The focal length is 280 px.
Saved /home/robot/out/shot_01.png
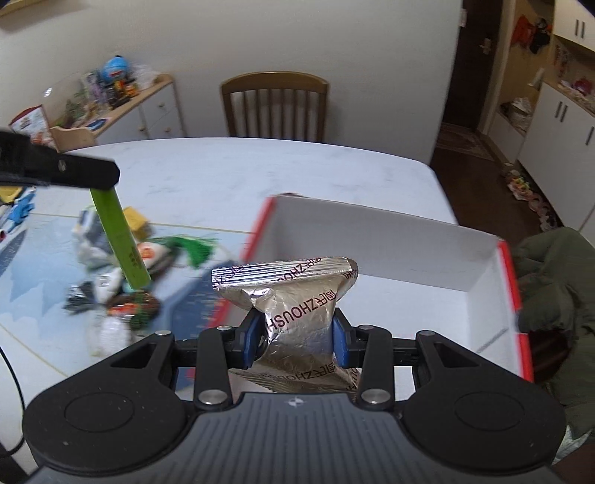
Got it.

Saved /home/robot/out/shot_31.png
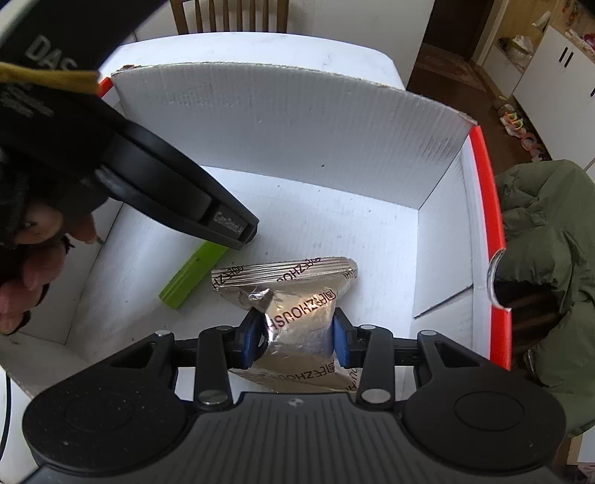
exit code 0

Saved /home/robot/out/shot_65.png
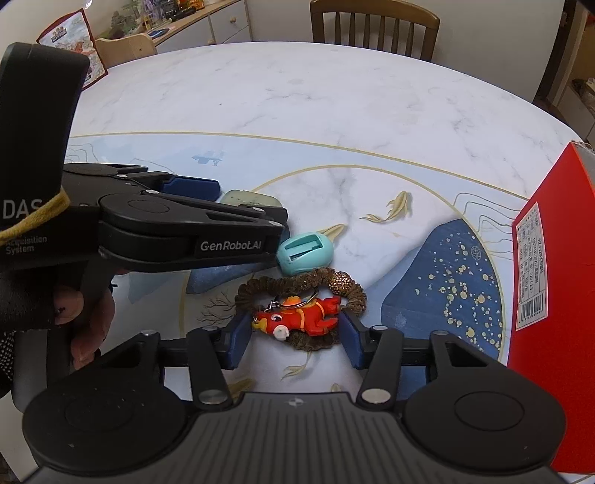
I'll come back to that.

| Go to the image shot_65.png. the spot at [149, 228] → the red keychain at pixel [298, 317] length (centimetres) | 9 |
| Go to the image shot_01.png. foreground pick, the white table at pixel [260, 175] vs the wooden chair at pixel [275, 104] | white table |
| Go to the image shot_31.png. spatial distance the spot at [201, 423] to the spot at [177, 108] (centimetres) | 21 |
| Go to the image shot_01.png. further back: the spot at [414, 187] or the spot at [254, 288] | spot at [414, 187] |
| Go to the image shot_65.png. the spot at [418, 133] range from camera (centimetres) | 27 |
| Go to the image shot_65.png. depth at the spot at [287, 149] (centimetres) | 26 |
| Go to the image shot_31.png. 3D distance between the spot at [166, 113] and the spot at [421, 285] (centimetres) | 24 |
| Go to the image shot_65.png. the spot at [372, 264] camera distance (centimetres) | 20 |
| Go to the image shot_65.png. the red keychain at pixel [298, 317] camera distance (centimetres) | 14 |
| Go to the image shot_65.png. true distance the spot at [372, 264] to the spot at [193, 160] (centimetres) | 20 |
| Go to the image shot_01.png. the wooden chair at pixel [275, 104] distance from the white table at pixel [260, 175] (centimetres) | 75 |
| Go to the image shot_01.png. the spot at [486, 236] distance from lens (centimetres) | 26 |
